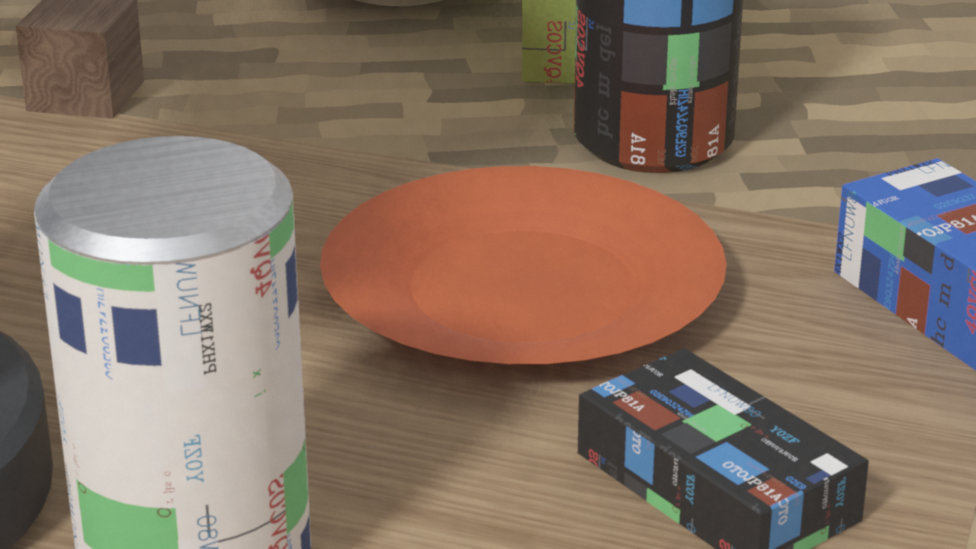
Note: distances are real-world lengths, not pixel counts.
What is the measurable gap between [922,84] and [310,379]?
336 millimetres

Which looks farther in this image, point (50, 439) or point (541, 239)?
point (541, 239)

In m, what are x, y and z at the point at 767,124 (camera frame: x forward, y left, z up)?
(0.854, -0.114, 0.061)

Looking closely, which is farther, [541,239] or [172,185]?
[541,239]

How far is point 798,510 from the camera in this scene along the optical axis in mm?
593

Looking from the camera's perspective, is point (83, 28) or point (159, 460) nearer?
point (159, 460)

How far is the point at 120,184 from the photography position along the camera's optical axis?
54.0cm

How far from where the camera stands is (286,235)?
0.537 metres

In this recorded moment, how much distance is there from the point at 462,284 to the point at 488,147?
0.118 meters

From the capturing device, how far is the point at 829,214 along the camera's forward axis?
0.786m

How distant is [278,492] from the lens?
0.564 m

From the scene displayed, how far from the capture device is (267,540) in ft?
1.860

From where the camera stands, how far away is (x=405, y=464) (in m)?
0.643

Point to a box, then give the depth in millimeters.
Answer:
[720,457], 606 millimeters

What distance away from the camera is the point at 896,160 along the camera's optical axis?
82.6cm

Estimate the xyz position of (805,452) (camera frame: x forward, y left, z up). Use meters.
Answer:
(0.608, -0.092, -0.052)

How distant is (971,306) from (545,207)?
16.6cm

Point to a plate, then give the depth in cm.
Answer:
[523,264], 74.4 cm

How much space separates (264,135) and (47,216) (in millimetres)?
321
